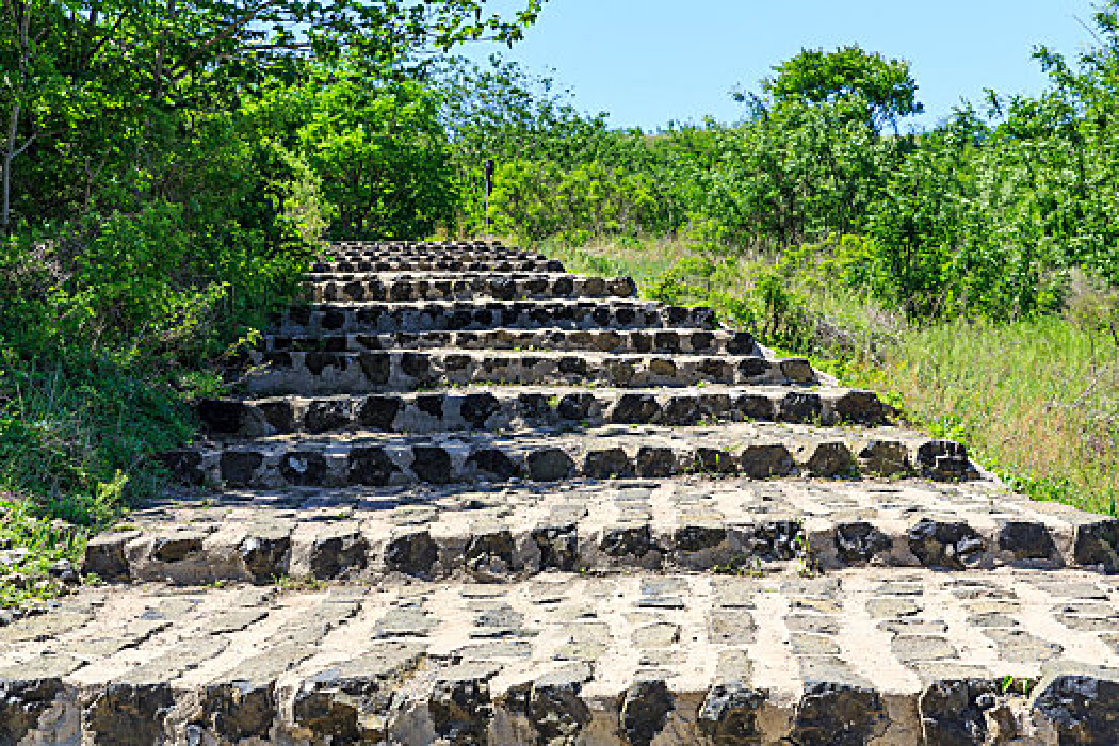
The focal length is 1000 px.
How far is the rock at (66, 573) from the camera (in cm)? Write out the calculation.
Edge pixels: (48, 571), (79, 571)
Physical span ≈ 11.7 cm
Span in the image = 79 − 48 = 31 px
Distance = focal length × physical span / span in the image = 1000 × 11.7 / 31 = 377.4 cm
